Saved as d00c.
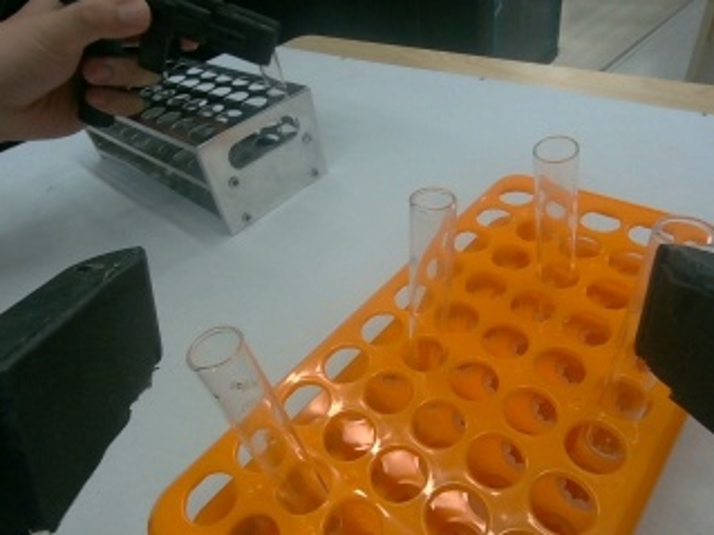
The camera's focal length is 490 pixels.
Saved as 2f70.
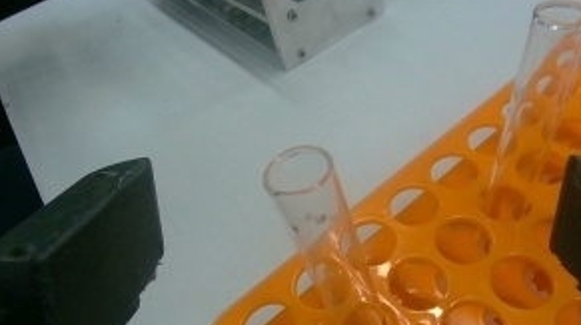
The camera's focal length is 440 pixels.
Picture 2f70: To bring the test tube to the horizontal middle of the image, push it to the left.
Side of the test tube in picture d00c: left.
